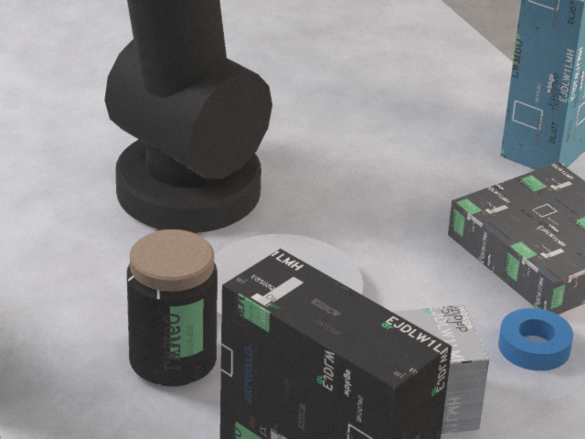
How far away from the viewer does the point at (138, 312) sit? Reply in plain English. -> The z-distance from the camera to the point at (138, 312) is 130 cm.
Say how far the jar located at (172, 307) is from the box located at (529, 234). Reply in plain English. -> From the jar located at (172, 307) to the box located at (529, 234) it is 37 cm.
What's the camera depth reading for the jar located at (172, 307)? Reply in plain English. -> The estimated depth of the jar located at (172, 307) from the camera is 128 cm.
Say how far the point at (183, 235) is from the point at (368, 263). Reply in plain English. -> The vector from the point at (183, 235) to the point at (368, 263) has a length of 24 cm.
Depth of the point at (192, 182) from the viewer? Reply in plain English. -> Measured from the camera, the point at (192, 182) is 152 cm away.
